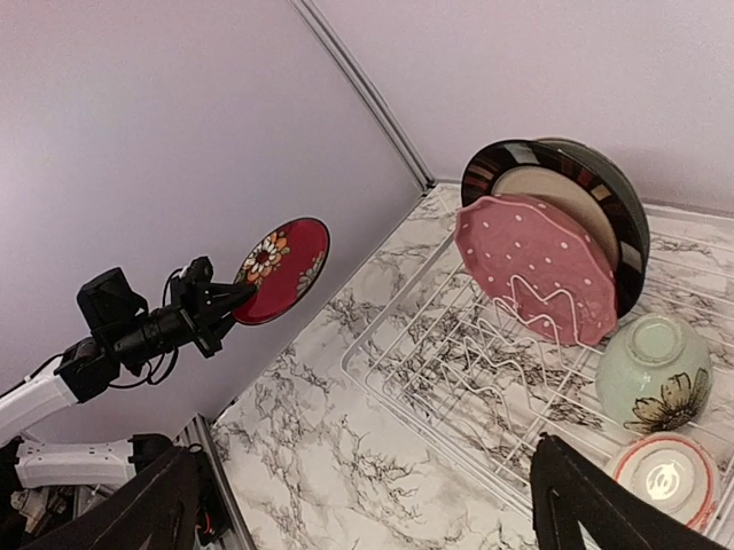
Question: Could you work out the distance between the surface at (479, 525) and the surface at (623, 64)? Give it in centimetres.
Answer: Measured point to point, the surface at (479, 525) and the surface at (623, 64) are 53.3 centimetres apart.

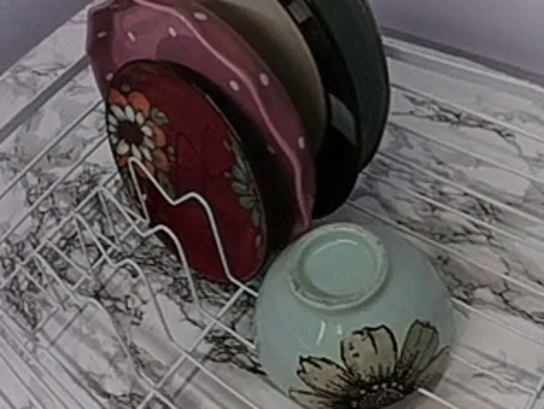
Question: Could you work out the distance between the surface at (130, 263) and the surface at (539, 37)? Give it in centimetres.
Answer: Measured point to point, the surface at (130, 263) and the surface at (539, 37) are 38.5 centimetres apart.

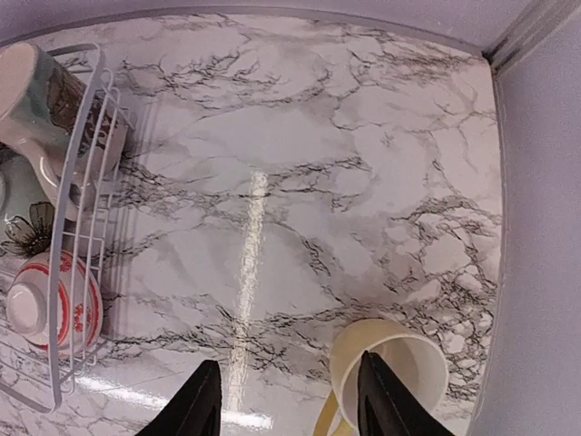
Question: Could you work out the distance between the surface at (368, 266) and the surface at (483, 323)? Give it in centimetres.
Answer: Measured point to point, the surface at (368, 266) and the surface at (483, 323) are 15.6 centimetres apart.

